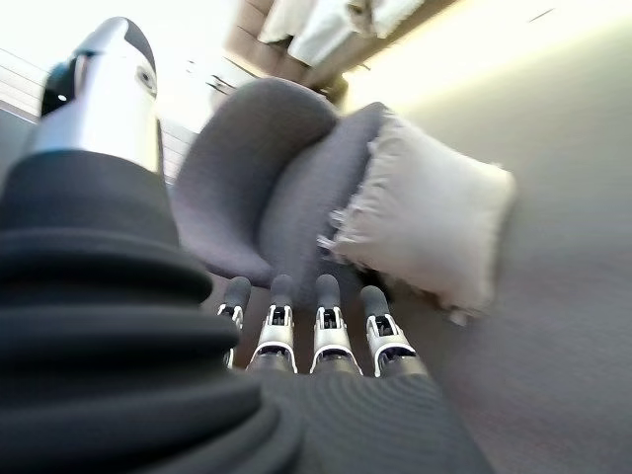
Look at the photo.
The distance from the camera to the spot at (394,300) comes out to ninety-eight centimetres.
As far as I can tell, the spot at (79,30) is one hundred seventy-five centimetres from the camera.
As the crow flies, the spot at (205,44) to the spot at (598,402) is two hundred forty-five centimetres.
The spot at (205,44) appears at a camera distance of two hundred fourteen centimetres.
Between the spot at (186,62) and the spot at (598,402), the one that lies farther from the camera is the spot at (186,62).
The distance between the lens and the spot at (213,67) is two hundred sixteen centimetres.
